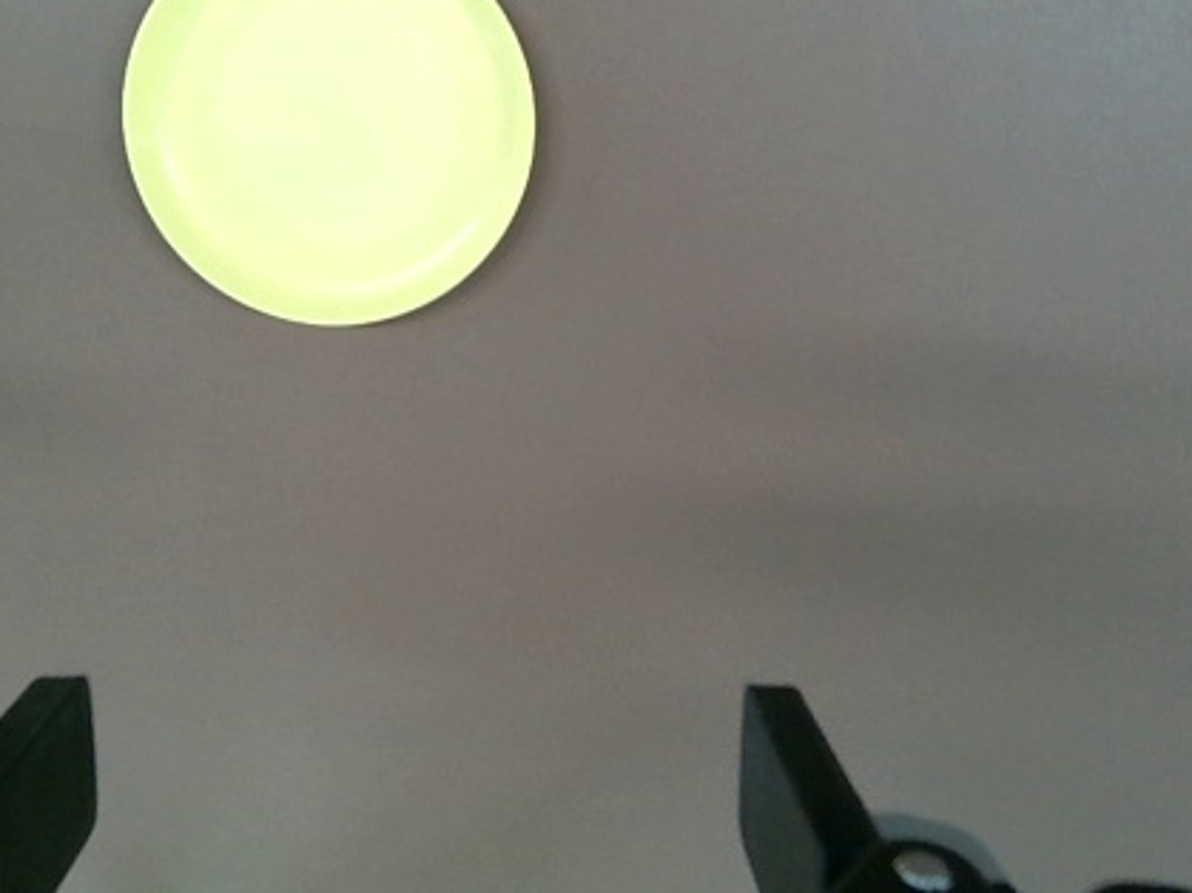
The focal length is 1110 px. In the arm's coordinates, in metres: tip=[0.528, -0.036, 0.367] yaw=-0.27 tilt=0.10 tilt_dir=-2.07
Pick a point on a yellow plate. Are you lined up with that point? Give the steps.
Yellow plate: pixel (328, 95)
Going straight down, the gripper lands at: (489, 270)
Error right in the picture: about -0.073 m
Error up in the picture: about 0.084 m
Picture right, in the arm's axes = (cos(yaw), sin(yaw)) = (cos(-0.27), sin(-0.27)) = (0.964, -0.267)
Picture up, in the arm's axes = (-sin(yaw), cos(yaw)) = (0.267, 0.964)
Move = error right * picture right + error up * picture up = -0.073 * (0.964, -0.267) + 0.084 * (0.267, 0.964) = (-0.048, 0.100) m
Goal = tip + move = (0.528, -0.036) + (-0.048, 0.100) = (0.480, 0.064) m
Distance to move = sqrt((-0.048)^2 + 0.100^2) = 0.111 m
Lined up (within 0.02 m)? 0.111 >= 0.02, so no
